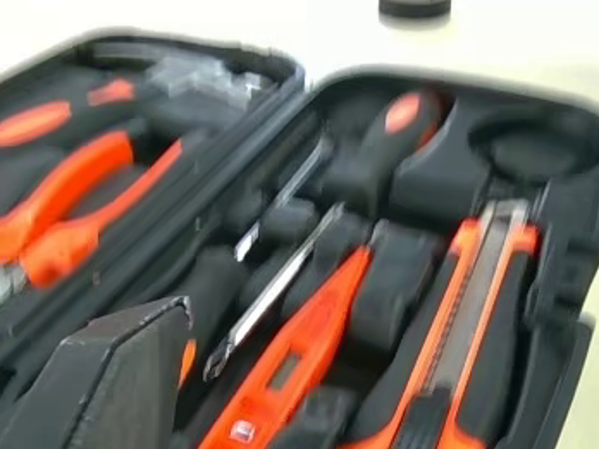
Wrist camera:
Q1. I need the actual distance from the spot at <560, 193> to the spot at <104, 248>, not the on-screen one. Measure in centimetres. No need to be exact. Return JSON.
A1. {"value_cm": 17}

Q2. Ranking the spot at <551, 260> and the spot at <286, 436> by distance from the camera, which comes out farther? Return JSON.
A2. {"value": "spot at <551, 260>"}

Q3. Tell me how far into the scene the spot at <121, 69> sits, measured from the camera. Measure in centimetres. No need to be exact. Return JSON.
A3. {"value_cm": 37}

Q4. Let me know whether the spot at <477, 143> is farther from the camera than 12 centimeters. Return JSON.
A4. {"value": true}

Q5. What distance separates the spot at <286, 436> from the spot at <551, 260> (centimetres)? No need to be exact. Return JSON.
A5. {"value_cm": 11}

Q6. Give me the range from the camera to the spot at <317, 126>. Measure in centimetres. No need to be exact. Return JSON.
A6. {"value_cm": 31}

